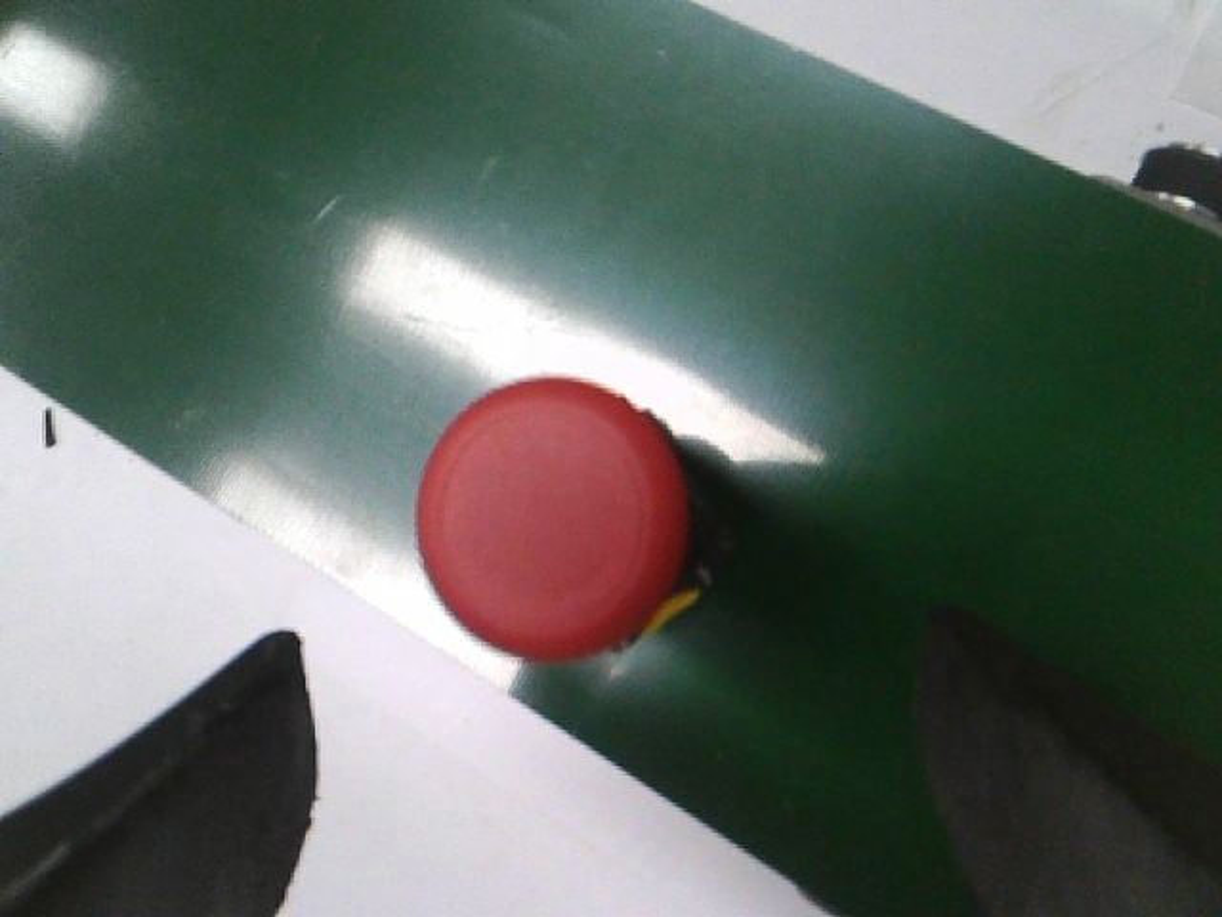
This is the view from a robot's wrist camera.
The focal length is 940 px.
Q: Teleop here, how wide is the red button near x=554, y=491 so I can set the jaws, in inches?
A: About 1.3 inches.
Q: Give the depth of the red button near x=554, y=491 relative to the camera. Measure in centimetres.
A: About 10.7 centimetres.
